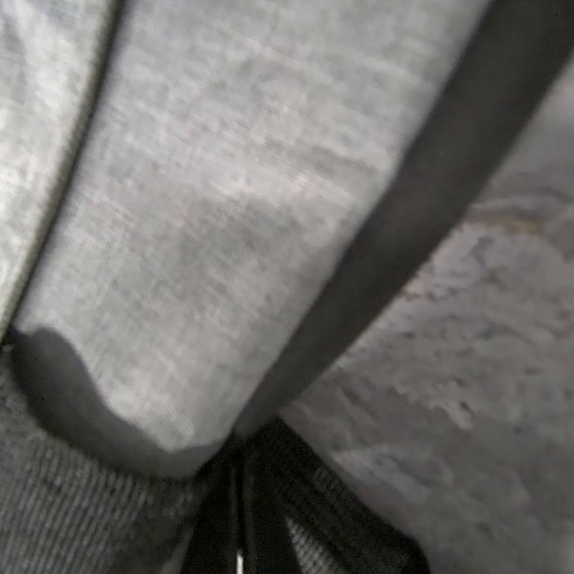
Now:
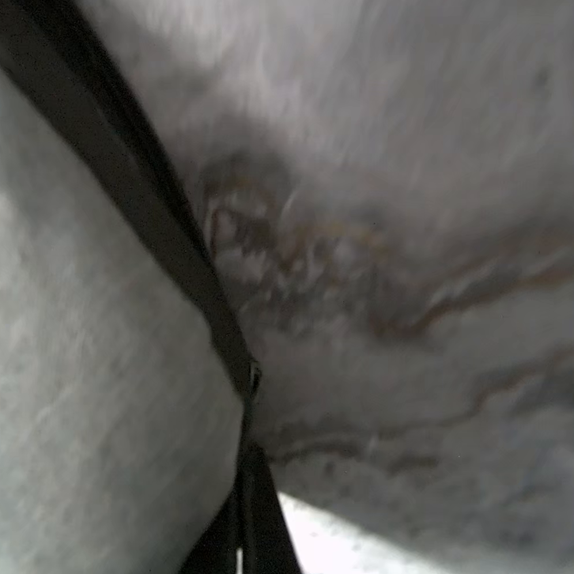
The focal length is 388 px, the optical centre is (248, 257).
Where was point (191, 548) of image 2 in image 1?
moved
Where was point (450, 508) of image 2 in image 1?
out of view
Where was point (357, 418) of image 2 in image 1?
[562, 176]
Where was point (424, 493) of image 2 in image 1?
out of view
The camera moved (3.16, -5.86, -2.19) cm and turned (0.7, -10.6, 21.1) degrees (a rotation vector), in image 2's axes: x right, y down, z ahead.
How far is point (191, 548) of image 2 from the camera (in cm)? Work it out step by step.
In image 1: it moved, so can't triangulate
Depth by eye ≈ 6.6 cm
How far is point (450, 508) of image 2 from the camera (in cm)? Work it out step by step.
In image 1: out of view, so can't triangulate
Depth by eye ≈ 6.9 cm
